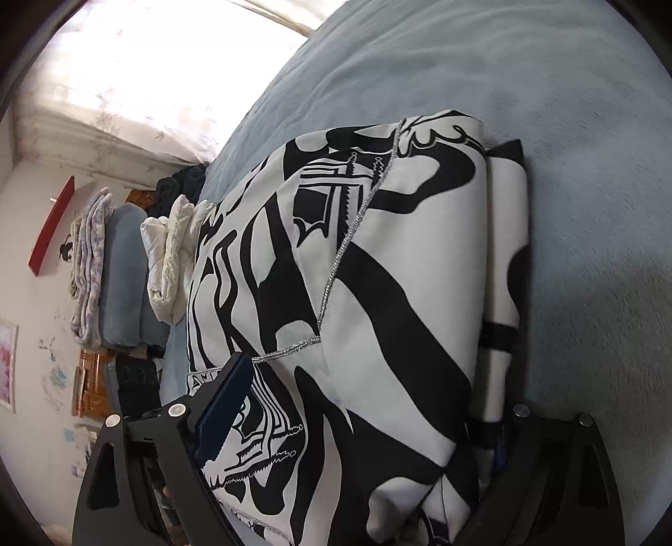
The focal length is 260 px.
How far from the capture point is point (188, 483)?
0.039 m

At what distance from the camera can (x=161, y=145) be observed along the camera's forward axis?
1.245 metres

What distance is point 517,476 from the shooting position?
1.62 inches

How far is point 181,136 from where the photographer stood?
1.240 metres

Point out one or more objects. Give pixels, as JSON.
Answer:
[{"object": "blue folded blanket", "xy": [122, 273]}, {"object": "bright curtain", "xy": [147, 63]}]

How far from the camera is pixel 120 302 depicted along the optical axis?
2.743ft

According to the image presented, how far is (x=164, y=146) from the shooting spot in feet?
4.119
